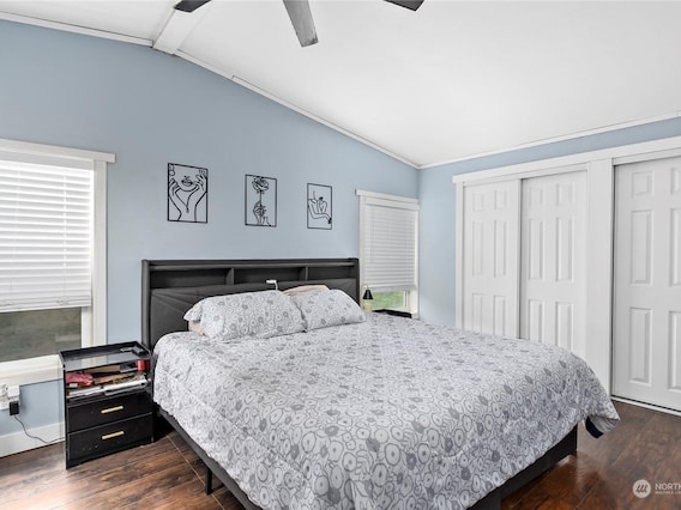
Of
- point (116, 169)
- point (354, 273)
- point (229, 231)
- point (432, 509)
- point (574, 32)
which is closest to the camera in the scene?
point (432, 509)

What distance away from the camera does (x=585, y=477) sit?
89.4 inches

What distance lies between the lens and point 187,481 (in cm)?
222

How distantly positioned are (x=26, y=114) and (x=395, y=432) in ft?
9.63

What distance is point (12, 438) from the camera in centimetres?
251

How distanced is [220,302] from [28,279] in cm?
122

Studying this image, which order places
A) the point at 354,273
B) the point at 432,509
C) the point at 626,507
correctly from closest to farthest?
the point at 432,509
the point at 626,507
the point at 354,273

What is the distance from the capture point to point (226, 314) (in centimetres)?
276

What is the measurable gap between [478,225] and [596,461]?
2.54 meters

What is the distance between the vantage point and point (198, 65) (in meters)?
3.26

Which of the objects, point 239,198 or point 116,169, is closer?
point 116,169

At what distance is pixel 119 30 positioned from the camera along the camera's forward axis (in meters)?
2.81

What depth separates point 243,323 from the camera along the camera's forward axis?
2.75m

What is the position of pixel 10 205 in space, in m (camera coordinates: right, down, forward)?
(-2.11, -0.32, 2.53)

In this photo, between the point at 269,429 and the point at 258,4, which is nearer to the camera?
the point at 269,429

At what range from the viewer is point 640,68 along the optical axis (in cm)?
269

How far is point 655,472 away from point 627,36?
2.59 meters

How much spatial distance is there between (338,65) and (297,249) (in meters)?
1.70

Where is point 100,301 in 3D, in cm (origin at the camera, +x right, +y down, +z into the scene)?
(-172, 33, 282)

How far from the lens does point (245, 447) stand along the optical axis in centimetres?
166

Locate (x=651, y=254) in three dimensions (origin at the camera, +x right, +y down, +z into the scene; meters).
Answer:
(2.58, 0.00, 3.32)

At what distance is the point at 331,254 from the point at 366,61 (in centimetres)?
191

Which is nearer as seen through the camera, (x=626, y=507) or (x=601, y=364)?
(x=626, y=507)
